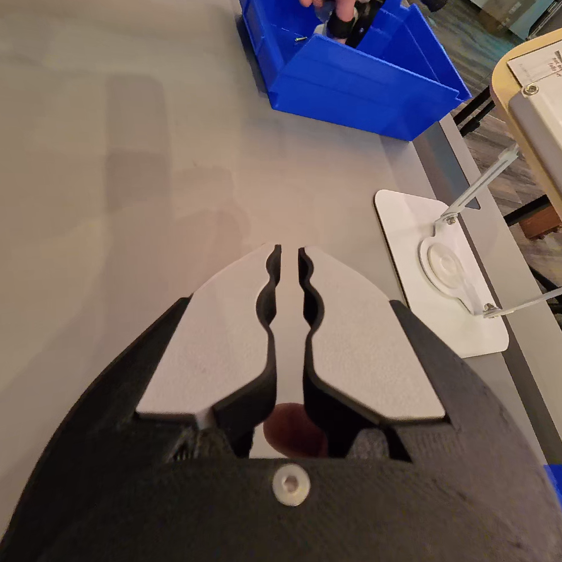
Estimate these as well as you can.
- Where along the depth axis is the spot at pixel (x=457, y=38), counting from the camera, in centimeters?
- 377.5 cm.
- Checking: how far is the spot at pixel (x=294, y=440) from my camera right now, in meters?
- 0.156 m.
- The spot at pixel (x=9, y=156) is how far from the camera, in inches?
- 8.9 in.
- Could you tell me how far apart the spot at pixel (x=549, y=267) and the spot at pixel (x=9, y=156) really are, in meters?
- 3.078 m.
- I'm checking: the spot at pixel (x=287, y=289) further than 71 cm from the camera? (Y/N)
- N.
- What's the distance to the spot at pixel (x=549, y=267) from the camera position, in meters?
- 2.318 m.
